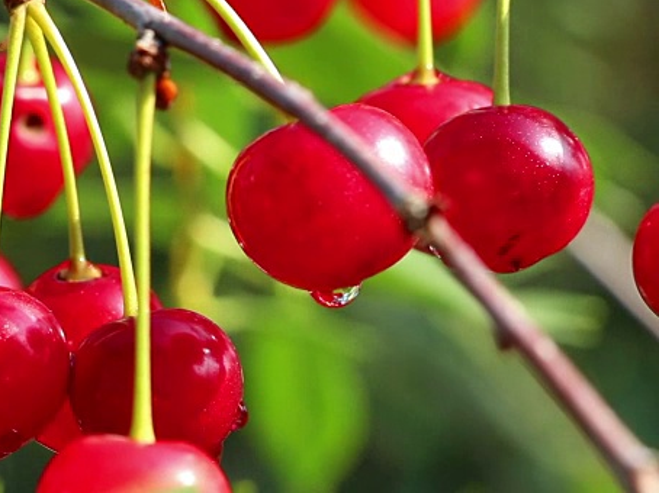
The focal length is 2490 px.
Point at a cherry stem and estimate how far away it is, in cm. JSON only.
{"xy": [142, 264], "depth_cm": 23.9}
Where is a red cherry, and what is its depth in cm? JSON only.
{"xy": [322, 202], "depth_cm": 24.6}
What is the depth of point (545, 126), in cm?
26.6
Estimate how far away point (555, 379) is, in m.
0.192
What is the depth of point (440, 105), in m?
0.287
